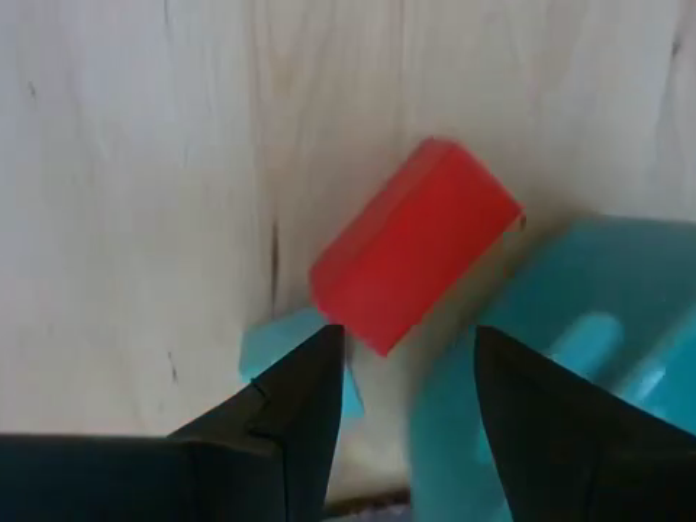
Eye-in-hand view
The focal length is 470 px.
### I want to know how far the teal tray at pixel <654, 361> is from the camera.
[A] 17 in [B] 2 in [C] 8 in [D] 4 in
D

### which one closer to camera, the point at <689, 151> or the red block at pixel <413, 242>?
[A] the point at <689, 151> [B] the red block at pixel <413, 242>
B

### what depth is the point at <123, 54> at
[A] 5 in [B] 23 in [C] 11 in
A

### For this image, determine the depth of the point at <52, 293>.
[A] 16 in [B] 6 in [C] 4 in [D] 10 in
B

### What's the as-the-crow-flies distance from the teal tray at pixel <654, 361> to the red block at pixel <413, 242>?
[A] 4 in [B] 1 in [C] 2 in [D] 3 in
D

### Depth reading at the point at <647, 176>?
[A] 4 in [B] 7 in
B

### I'd like to know the distance between the point at <123, 54> and the point at <52, 293>.
[A] 3 in [B] 6 in
A

### Length of the straight line joining the point at <18, 290> and the point at <689, 151>?
[A] 10 in [B] 6 in
A

